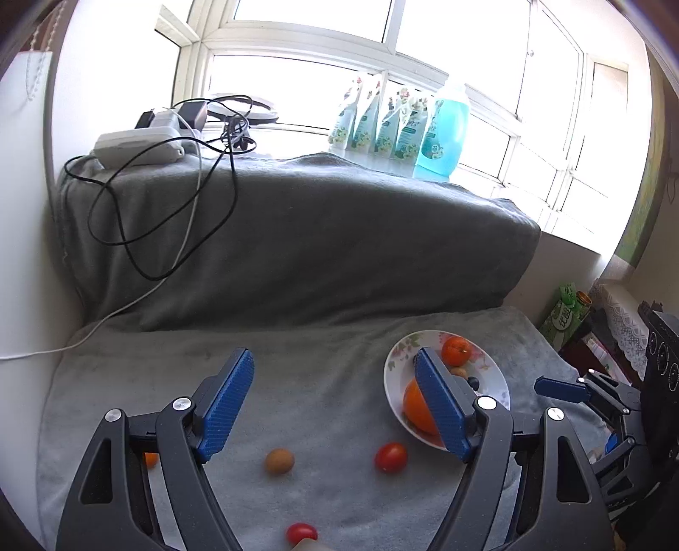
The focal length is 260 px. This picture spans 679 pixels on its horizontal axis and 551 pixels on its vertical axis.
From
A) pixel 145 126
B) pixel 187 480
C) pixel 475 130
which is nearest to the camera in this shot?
pixel 187 480

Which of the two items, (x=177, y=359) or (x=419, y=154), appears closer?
(x=177, y=359)

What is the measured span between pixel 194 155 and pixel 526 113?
167.6 cm

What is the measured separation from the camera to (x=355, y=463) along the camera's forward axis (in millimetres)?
208

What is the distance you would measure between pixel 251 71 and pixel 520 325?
113.7cm

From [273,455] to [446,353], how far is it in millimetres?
238

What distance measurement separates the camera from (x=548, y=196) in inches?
54.21

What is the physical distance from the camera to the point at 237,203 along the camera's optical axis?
255 mm

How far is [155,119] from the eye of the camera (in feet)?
0.739

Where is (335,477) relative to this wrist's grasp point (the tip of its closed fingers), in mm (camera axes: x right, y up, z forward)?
(2, -148, 63)

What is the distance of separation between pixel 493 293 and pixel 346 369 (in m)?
0.364

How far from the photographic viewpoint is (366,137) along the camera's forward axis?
0.603 m

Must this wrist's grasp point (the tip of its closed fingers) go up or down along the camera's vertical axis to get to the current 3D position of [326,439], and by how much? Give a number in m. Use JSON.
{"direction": "down", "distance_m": 0.122}

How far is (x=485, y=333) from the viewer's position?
39.7 cm

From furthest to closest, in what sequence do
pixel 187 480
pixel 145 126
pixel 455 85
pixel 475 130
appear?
pixel 475 130, pixel 455 85, pixel 145 126, pixel 187 480

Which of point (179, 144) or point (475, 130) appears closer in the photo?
point (179, 144)

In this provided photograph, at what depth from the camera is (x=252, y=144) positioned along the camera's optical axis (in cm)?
39.9

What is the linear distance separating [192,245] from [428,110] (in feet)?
2.180

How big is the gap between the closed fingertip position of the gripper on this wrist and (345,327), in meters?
0.232

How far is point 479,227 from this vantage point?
361mm

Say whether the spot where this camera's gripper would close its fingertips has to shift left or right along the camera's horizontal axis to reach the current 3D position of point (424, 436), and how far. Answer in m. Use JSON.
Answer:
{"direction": "right", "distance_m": 0.088}

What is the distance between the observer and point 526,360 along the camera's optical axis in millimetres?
350

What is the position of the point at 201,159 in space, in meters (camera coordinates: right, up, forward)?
(-0.144, 0.133, 0.235)

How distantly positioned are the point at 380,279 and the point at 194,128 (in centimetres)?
34.3

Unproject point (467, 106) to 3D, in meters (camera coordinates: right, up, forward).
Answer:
(0.354, 0.465, 0.509)

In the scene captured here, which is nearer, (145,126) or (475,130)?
(145,126)

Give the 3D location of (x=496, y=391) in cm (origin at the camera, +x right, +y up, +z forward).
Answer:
(21.2, -14.3, 27.1)
